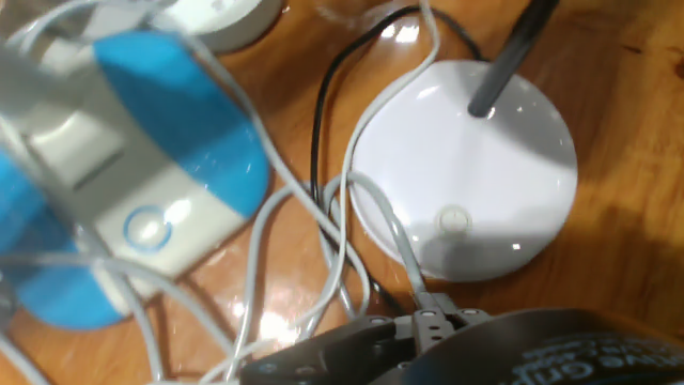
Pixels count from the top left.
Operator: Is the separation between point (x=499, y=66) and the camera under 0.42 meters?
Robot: Yes
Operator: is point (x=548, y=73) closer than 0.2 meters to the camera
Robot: No
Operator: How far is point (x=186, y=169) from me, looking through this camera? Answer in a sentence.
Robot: By my estimate, point (x=186, y=169) is 0.287 meters from the camera.
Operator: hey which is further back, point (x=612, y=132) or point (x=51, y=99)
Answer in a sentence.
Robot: In this photo, of point (x=612, y=132) and point (x=51, y=99), the more distant one is point (x=612, y=132).
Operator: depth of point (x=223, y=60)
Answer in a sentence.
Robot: In camera coordinates, point (x=223, y=60) has a depth of 0.333 meters.
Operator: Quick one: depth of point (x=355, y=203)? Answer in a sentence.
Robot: The picture puts point (x=355, y=203) at a depth of 0.302 meters.
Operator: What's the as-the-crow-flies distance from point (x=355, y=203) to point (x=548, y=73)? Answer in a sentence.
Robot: The straight-line distance between point (x=355, y=203) and point (x=548, y=73) is 0.165 meters.
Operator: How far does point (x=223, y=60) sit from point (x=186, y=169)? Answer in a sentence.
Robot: A string stretched from point (x=186, y=169) to point (x=223, y=60) would measure 0.091 meters.
